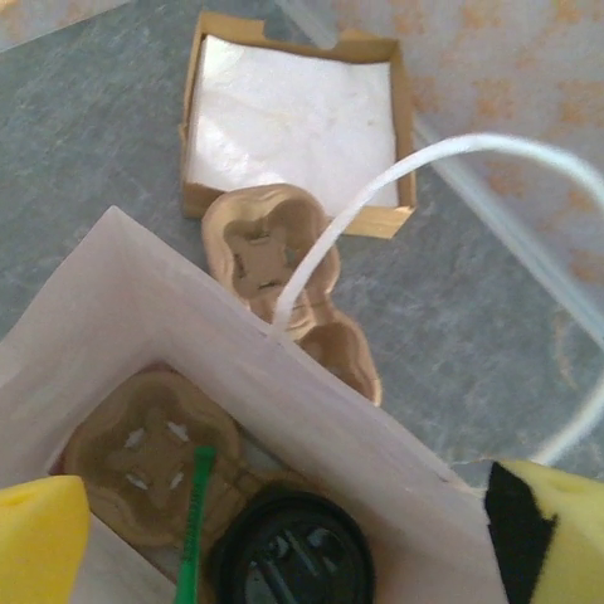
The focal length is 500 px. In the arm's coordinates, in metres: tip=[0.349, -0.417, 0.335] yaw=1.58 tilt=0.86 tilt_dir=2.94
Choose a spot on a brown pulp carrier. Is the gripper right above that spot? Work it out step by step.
Brown pulp carrier: at (144, 454)
Spot straight below the gripper: (195, 498)
Error right in the picture ~ -0.040 m
Error up in the picture ~ 0.031 m
Picture right, in the arm's axes = (cos(yaw), sin(yaw)) = (cos(1.58), sin(1.58)) = (-0.009, 1.000)
Picture up, in the arm's axes = (-sin(yaw), cos(yaw)) = (-1.000, -0.009)
Move = error right * picture right + error up * picture up = -0.040 * (-0.009, 1.000) + 0.031 * (-1.000, -0.009) = (-0.031, -0.040) m
Target = tip + move = (0.349, -0.417) + (-0.031, -0.040) = (0.318, -0.457) m
Length of the move = sqrt((-0.031)**2 + (-0.040)**2) = 0.051 m
Lined up (within 0.02 m)? 0.051 >= 0.02, so no
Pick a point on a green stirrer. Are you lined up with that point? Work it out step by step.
Green stirrer: at (194, 530)
Spot straight below the gripper: (195, 498)
Error right in the picture ~ -0.001 m
Error up in the picture ~ -0.020 m
Picture right, in the arm's axes = (cos(yaw), sin(yaw)) = (cos(1.58), sin(1.58)) = (-0.009, 1.000)
Picture up, in the arm's axes = (-sin(yaw), cos(yaw)) = (-1.000, -0.009)
Move = error right * picture right + error up * picture up = -0.001 * (-0.009, 1.000) + (-0.020) * (-1.000, -0.009) = (0.020, -0.001) m
Target = tip + move = (0.349, -0.417) + (0.020, -0.001) = (0.369, -0.418) m
Length of the move = sqrt(0.020**2 + (-0.001)**2) = 0.02002 m
Lined up (within 0.02 m)? 0.02002 >= 0.02, so no
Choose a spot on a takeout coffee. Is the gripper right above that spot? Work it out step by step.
Takeout coffee: at (293, 556)
Spot straight below the gripper: (195, 498)
Error right in the picture ~ 0.048 m
Error up in the picture ~ -0.029 m
Picture right, in the arm's axes = (cos(yaw), sin(yaw)) = (cos(1.58), sin(1.58)) = (-0.009, 1.000)
Picture up, in the arm's axes = (-sin(yaw), cos(yaw)) = (-1.000, -0.009)
Move = error right * picture right + error up * picture up = 0.048 * (-0.009, 1.000) + (-0.029) * (-1.000, -0.009) = (0.029, 0.048) m
Target = tip + move = (0.349, -0.417) + (0.029, 0.048) = (0.378, -0.369) m
Length of the move = sqrt(0.029**2 + 0.048**2) = 0.056 m
Lined up (within 0.02 m)? 0.056 >= 0.02, so no
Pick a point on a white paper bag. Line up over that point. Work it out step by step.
White paper bag: at (173, 302)
Spot straight below the gripper: (195, 498)
Error right in the picture ~ -0.024 m
Error up in the picture ~ 0.074 m
Picture right, in the arm's axes = (cos(yaw), sin(yaw)) = (cos(1.58), sin(1.58)) = (-0.009, 1.000)
Picture up, in the arm's axes = (-sin(yaw), cos(yaw)) = (-1.000, -0.009)
Move = error right * picture right + error up * picture up = -0.024 * (-0.009, 1.000) + 0.074 * (-1.000, -0.009) = (-0.074, -0.025) m
Target = tip + move = (0.349, -0.417) + (-0.074, -0.025) = (0.275, -0.442) m
Length of the move = sqrt((-0.074)**2 + (-0.025)**2) = 0.078 m
Lined up already (within 0.02 m)? 0.078 >= 0.02, so no
